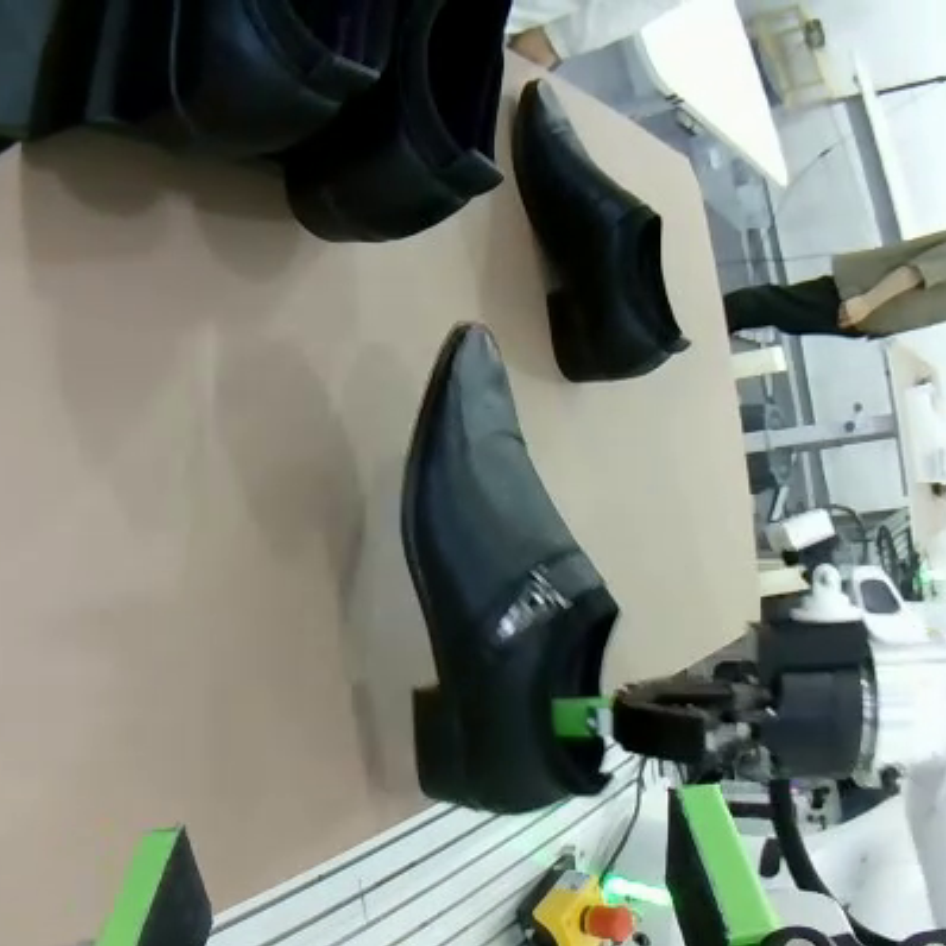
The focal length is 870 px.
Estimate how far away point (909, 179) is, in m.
3.259
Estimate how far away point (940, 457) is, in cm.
237.4
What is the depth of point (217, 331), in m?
0.435
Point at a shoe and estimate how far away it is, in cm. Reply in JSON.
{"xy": [521, 612], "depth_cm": 43.5}
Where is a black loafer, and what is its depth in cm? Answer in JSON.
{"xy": [215, 77], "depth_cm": 28.7}
